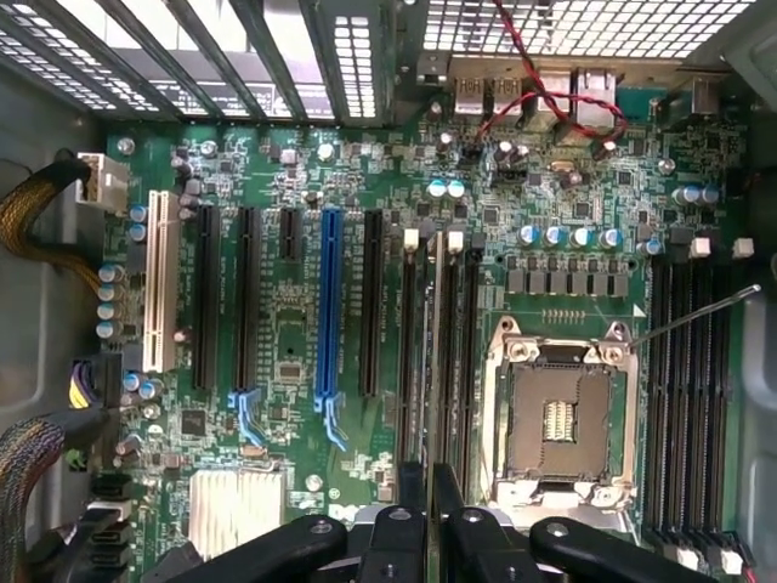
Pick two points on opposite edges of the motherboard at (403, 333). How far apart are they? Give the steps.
Actual size ≈ 31.5 cm
Edge pixels: (113, 351), (736, 313)
Size in pixels = √((736 − 113)² + (351 − 313)²) = 624 px
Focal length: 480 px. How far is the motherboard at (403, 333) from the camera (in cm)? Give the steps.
Depth = focal length × actual size ÷ size in pixels = 480 × 31.5 ÷ 624 = 24.2 cm
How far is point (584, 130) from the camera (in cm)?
21.7
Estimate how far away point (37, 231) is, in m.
0.20
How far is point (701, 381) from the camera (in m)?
0.23
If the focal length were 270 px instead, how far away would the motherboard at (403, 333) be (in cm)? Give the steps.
Depth = focal length × actual size ÷ size in pixels = 270 × 31.5 ÷ 624 = 13.6 cm
